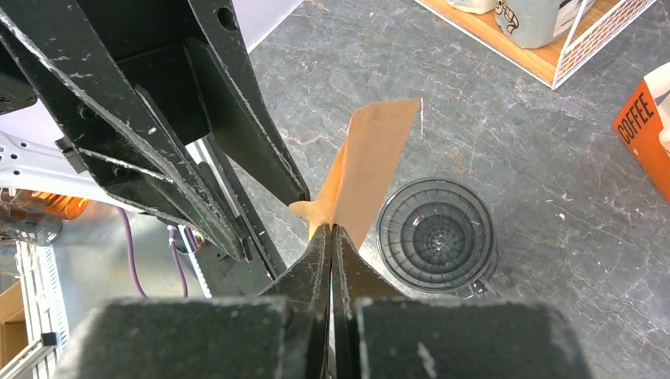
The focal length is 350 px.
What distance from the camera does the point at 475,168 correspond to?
0.484 metres

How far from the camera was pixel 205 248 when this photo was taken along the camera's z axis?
0.634 meters

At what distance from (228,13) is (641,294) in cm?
48.4

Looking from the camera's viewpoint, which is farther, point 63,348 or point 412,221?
point 63,348

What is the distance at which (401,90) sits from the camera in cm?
56.1

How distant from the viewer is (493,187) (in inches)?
18.40

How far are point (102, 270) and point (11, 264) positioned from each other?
14.34 inches

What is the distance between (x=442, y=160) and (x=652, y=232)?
250 mm

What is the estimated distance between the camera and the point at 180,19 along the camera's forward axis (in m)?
0.142

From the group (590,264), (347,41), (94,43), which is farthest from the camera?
(347,41)

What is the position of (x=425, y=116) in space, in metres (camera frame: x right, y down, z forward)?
(0.138, -0.111, 0.534)

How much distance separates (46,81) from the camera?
0.401 ft

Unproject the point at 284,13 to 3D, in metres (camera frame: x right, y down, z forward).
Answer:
(-0.104, -0.361, 0.717)

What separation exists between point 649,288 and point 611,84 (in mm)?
251

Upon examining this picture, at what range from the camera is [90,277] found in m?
0.741

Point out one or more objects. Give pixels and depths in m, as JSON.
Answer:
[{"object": "orange-and-white filter packet", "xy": [653, 127], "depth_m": 0.332}, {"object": "dark ribbed dripper", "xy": [436, 234], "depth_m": 0.379}]

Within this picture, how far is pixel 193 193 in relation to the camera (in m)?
0.122
